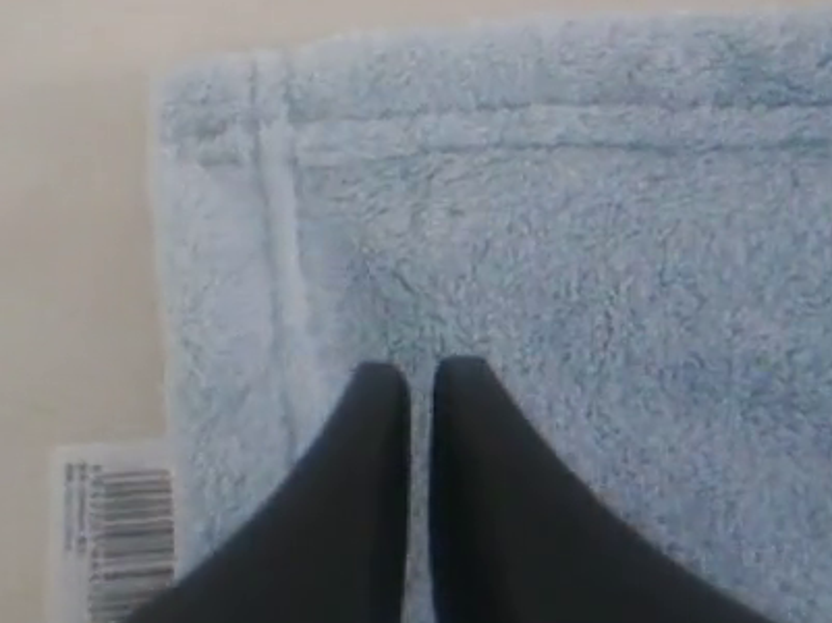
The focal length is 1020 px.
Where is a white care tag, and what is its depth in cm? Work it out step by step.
Pixel: (113, 489)
Endpoints: (48, 545), (175, 545)
Span in the image = 175 − 48 = 127 px
True span ≈ 2.1 cm
Distance = focal length × true span / span in the image = 1020 × 2.1 / 127 = 16.9 cm
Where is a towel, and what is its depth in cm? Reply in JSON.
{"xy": [766, 256], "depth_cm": 16.3}
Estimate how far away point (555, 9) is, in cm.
17.5
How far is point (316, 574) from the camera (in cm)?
7.1
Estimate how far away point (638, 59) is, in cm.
16.6
